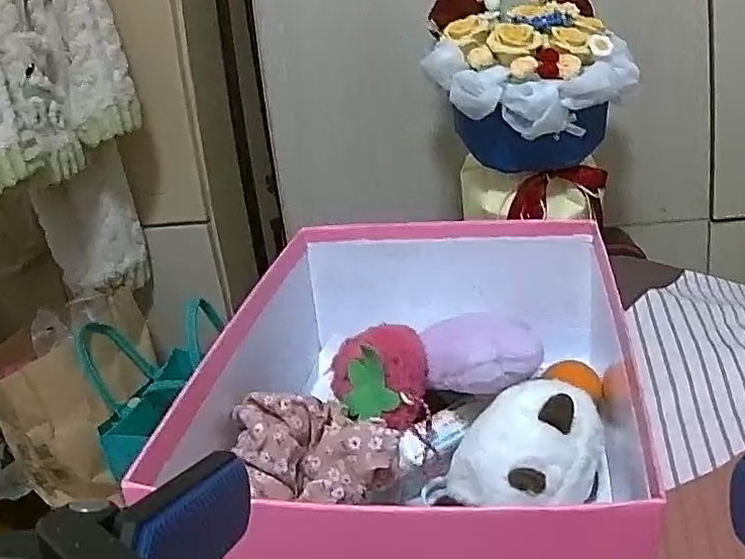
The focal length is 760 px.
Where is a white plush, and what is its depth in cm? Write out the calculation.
Pixel: (525, 449)
Opposite edges: (459, 442), (605, 440)
Size in the image = √((605 - 459)² + (442 - 440)²) = 146 px
Physical size ≈ 7.5 cm
Depth = focal length × physical size / size in the image = 760 × 7.5 / 146 = 39.0 cm
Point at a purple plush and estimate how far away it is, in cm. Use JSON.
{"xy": [479, 348], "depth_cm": 38.9}
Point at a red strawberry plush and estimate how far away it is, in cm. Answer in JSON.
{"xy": [378, 367], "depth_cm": 39.0}
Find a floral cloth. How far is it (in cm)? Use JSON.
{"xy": [312, 449], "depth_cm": 36.1}
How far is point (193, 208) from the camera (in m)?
1.310
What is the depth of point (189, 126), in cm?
124.8
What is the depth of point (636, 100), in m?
1.157
